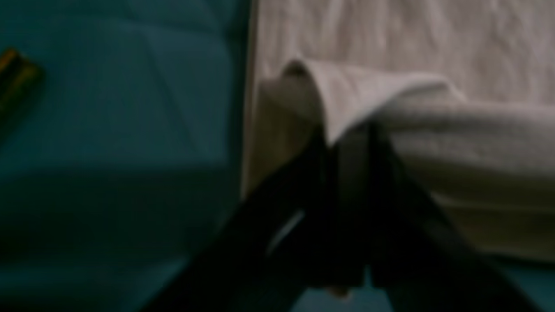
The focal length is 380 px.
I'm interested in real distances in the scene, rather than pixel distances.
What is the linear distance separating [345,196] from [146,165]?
0.345 feet

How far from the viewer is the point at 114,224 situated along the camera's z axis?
0.17 m

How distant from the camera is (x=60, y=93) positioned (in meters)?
0.18

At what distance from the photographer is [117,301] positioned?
0.17m

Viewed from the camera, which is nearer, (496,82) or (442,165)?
(442,165)

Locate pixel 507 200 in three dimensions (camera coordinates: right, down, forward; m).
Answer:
(0.089, 0.017, 0.134)

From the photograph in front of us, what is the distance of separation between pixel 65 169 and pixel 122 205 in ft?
0.09

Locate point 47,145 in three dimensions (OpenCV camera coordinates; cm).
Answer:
(-9.5, -0.4, 18.0)

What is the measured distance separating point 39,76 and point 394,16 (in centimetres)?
15.9

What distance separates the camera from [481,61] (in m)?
0.17

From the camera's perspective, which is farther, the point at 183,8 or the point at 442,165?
the point at 183,8

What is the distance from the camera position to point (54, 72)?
18.6 cm

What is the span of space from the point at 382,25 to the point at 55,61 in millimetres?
145

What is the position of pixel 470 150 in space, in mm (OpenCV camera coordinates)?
(70, -2, 129)

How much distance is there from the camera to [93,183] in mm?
176

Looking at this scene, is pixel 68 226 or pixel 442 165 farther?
pixel 68 226

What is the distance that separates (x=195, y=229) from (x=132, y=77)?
0.07 metres

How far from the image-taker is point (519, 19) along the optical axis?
17.3 centimetres

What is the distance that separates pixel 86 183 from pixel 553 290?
20.8 centimetres

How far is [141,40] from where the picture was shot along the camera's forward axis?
0.19 meters

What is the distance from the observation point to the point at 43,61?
0.616 feet
